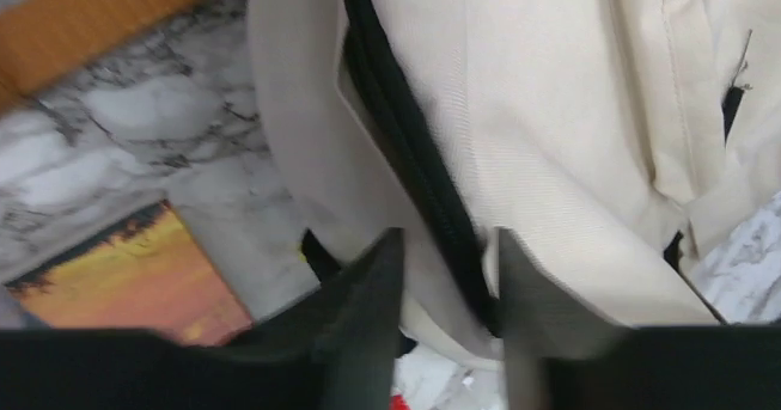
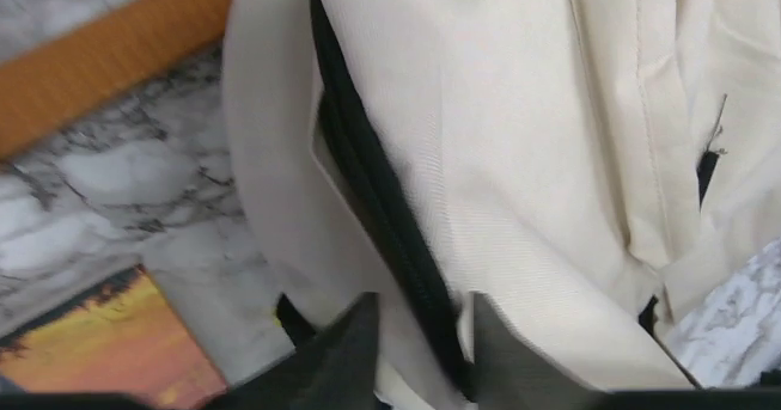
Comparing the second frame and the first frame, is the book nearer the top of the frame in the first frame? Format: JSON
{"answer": "yes"}

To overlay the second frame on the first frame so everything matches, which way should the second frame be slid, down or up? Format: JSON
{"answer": "up"}

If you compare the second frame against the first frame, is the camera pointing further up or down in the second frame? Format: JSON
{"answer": "up"}

